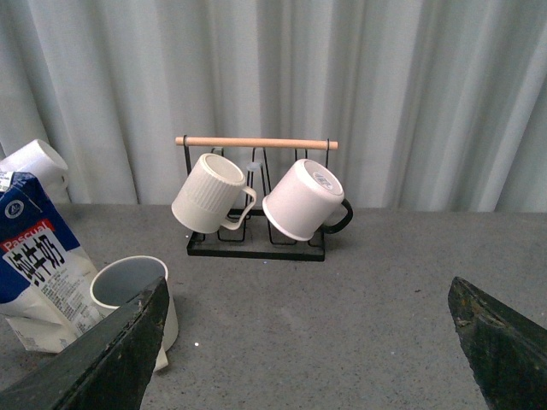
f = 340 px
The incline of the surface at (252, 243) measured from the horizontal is 1 deg.
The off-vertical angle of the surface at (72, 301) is 12 deg.
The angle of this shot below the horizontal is 30 deg.
